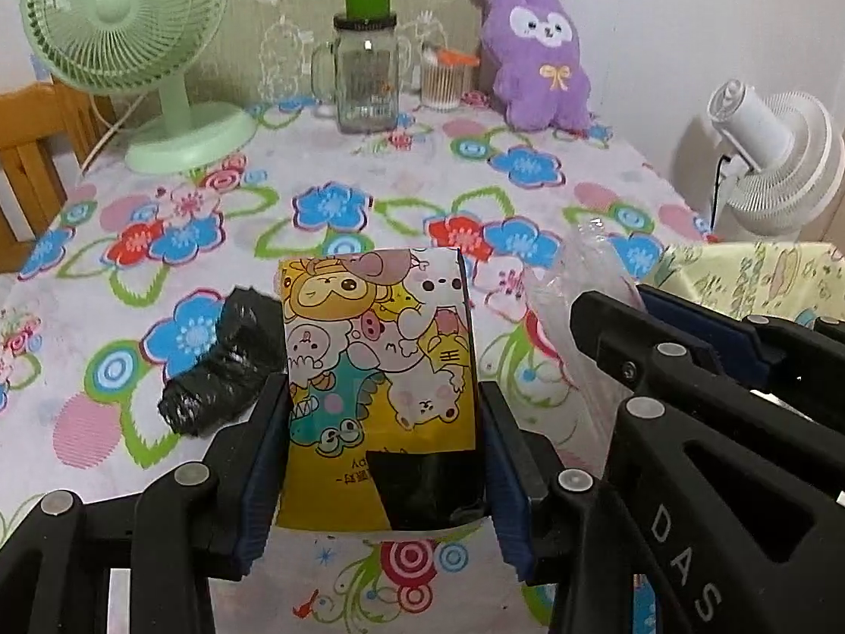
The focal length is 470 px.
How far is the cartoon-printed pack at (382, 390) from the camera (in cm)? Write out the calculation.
True size: about 4.1 cm
Endpoints: (290, 390), (474, 390)
Size in pixels = 474 - 290 = 184 px
Depth = focal length * true size / size in pixels = 470 * 4.1 / 184 = 10.5 cm
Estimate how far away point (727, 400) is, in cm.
6.2
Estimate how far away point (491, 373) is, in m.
0.29
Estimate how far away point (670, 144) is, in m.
0.76
